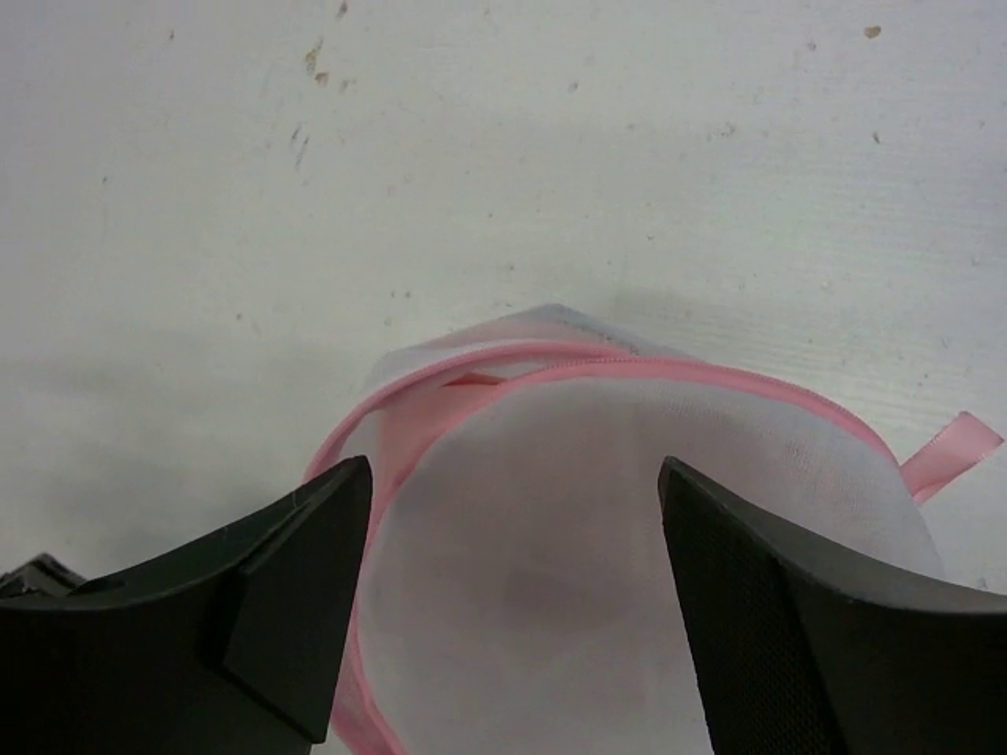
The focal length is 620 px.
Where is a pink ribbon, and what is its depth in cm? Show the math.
Location: (955, 449)
Edges: (932, 439), (962, 473)
Apparent size = √((962 − 932)² + (473 − 439)²) = 45 px
Physical size ≈ 1.7 cm
Distance = focal length × physical size / apparent size = 620 × 1.7 / 45 = 23.4 cm
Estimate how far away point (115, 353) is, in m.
0.34
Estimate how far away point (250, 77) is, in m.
0.34
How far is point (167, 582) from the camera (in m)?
0.08
